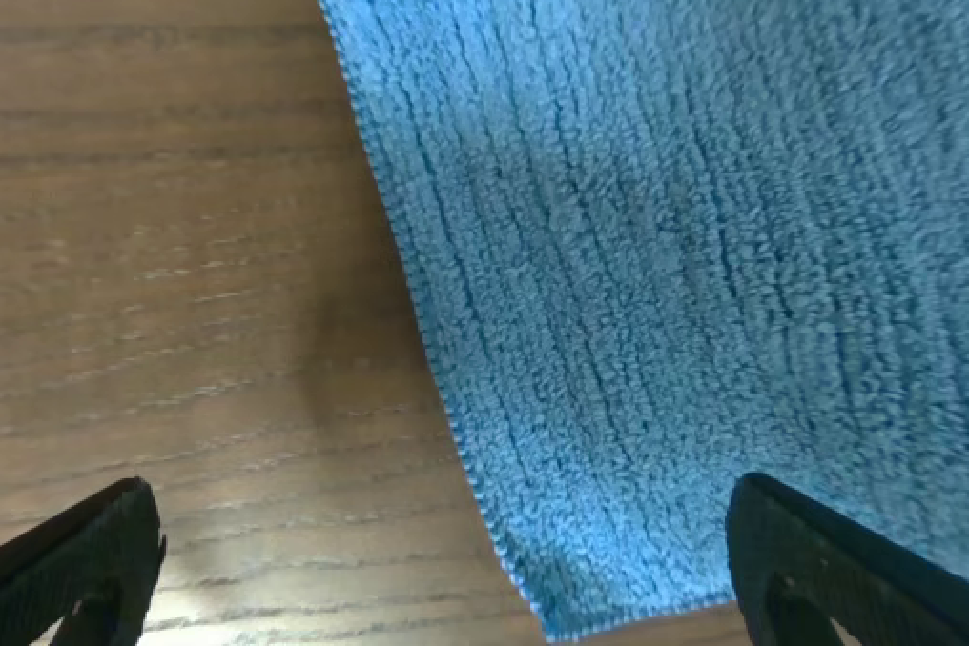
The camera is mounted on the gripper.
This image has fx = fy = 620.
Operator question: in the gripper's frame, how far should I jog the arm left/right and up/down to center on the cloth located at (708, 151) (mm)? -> Right: 57 mm, then up: 46 mm
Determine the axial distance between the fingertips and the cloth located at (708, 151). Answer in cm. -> 5.8 cm
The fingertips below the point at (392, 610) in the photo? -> No
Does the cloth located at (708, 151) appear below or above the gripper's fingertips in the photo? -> Above
